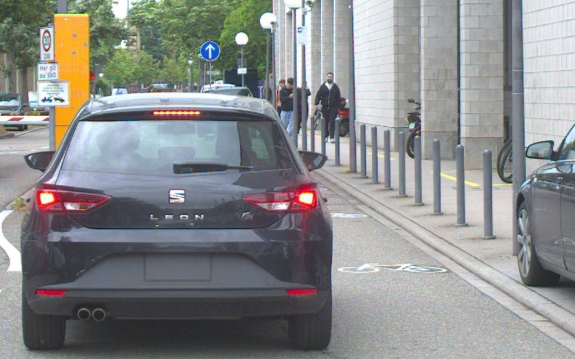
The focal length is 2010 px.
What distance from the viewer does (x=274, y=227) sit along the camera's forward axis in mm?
10438

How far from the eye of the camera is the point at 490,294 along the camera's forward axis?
49.2 ft

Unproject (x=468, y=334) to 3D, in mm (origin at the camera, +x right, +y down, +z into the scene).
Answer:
(1110, 947, 12440)

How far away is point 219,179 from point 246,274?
51cm

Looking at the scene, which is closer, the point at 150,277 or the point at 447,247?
the point at 150,277

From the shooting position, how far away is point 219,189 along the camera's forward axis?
10451mm

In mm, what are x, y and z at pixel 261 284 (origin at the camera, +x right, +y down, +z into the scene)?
(-136, 537, 10398)

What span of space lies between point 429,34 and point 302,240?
3363cm

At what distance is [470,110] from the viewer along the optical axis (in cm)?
3858

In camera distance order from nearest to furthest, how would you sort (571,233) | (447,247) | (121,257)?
(121,257) < (571,233) < (447,247)

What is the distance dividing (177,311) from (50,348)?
35.7 inches

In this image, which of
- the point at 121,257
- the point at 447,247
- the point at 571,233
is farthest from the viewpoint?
the point at 447,247

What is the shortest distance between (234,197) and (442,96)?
28.3 meters

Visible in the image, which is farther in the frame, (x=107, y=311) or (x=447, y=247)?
(x=447, y=247)

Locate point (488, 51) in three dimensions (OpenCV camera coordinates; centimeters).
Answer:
(329, -209, 3309)

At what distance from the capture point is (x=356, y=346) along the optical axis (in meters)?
11.8

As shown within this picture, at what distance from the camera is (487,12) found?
33093 mm

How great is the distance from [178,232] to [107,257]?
1.28ft

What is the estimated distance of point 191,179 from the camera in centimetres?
1052

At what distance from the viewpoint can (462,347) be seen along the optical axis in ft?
39.0

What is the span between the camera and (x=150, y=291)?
10.2 m

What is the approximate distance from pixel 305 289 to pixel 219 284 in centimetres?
45
